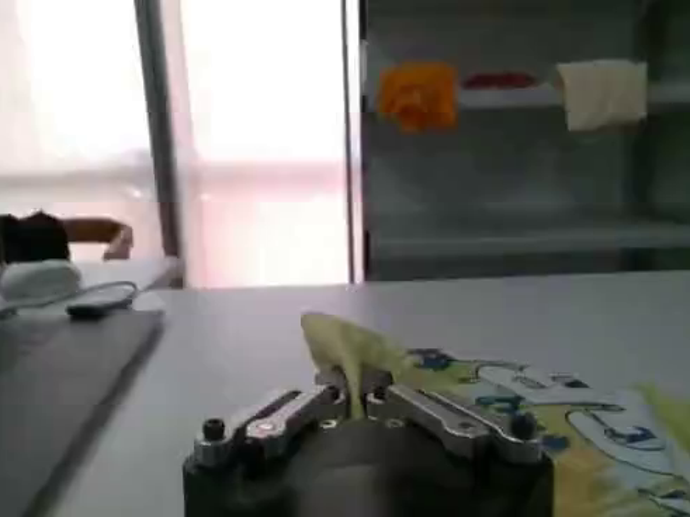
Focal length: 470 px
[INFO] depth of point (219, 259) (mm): 1786
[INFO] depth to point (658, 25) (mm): 1423
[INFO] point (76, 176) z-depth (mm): 1727
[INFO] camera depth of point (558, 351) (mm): 424
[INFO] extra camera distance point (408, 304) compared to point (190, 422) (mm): 232
